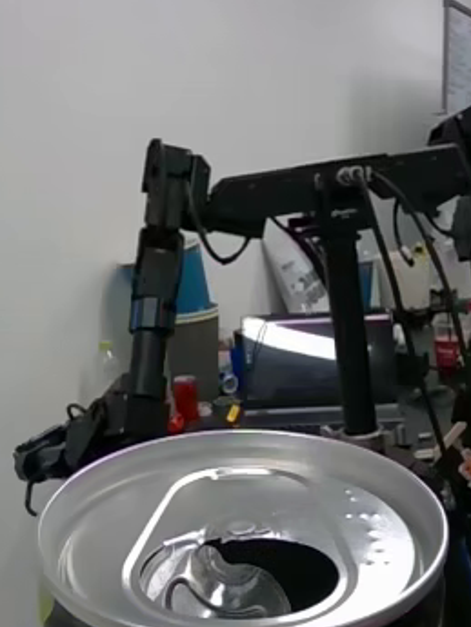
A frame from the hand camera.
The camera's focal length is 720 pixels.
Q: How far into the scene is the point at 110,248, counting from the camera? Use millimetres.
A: Approximately 1811 mm
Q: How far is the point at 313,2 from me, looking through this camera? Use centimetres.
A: Approximately 267.5 cm
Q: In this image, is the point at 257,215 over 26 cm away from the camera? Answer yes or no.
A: Yes
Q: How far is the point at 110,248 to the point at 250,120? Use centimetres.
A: Approximately 77.1 cm
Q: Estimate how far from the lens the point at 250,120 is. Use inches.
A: Approximately 92.1 in
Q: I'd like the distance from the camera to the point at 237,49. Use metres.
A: Approximately 2.277 m
